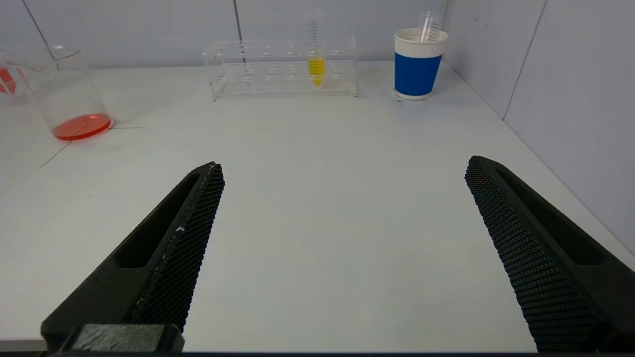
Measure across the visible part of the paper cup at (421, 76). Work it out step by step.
True size ≈ 8.5 cm
Edge pixels: (421, 41), (421, 99)
Apparent size = 99 - 41 = 58 px
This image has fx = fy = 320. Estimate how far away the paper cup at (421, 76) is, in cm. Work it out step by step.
Distance = focal length × true size / apparent size = 320 × 8.5 / 58 = 46.9 cm
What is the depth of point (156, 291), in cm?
7.2
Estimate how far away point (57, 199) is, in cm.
33.4
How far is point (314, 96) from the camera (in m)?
0.522
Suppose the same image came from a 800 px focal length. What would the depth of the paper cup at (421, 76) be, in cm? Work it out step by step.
Distance = focal length × true size / apparent size = 800 × 8.5 / 58 = 117.2 cm
